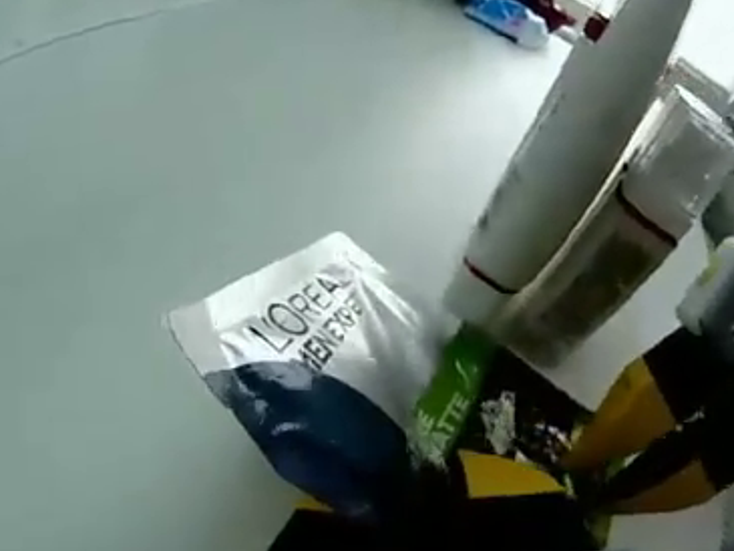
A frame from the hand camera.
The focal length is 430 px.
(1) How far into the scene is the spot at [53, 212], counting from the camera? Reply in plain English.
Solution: 6.1 inches.
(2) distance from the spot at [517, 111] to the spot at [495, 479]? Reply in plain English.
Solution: I'd say 15.1 inches.
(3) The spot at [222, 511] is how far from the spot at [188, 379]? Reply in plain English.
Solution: Around 1.8 inches, point to point.
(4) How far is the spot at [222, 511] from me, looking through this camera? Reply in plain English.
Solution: That's 4.2 inches.
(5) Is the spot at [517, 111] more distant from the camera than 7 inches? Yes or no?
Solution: yes
